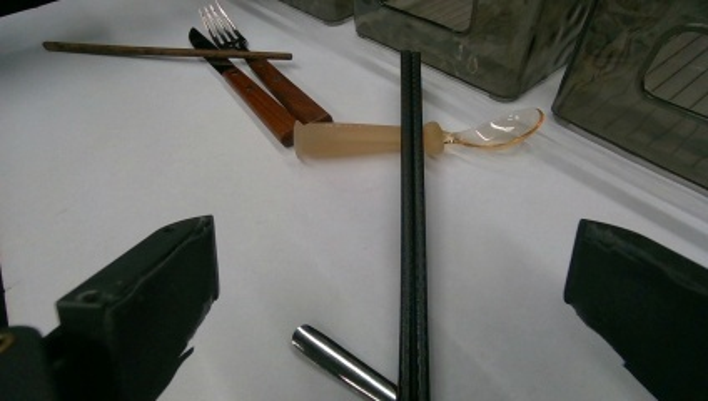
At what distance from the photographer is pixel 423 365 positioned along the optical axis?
4.83 inches

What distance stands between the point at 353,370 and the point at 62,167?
0.718 feet

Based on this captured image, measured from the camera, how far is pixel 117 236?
180mm

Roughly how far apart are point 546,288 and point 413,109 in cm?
10.8

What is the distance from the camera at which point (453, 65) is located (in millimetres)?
231

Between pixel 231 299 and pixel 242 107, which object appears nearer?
pixel 231 299

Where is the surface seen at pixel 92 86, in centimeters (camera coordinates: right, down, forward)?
(-20.7, -9.2, 28.6)

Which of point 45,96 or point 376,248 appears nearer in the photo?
point 376,248

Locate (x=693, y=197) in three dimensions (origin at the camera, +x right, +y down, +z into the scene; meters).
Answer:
(0.152, -0.002, 0.160)

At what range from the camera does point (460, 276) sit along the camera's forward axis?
14.7 centimetres

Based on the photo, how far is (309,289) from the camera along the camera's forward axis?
0.150m

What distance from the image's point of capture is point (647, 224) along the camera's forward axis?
15.4cm

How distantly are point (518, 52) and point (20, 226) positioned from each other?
0.932 feet

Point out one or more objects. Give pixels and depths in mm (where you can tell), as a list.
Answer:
- black chopstick [411, 209]: 161 mm
- see-through plastic spoon [434, 139]

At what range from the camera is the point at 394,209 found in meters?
0.173

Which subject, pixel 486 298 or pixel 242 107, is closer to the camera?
pixel 486 298

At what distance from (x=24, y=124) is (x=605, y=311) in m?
0.353

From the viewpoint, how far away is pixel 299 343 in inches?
5.29
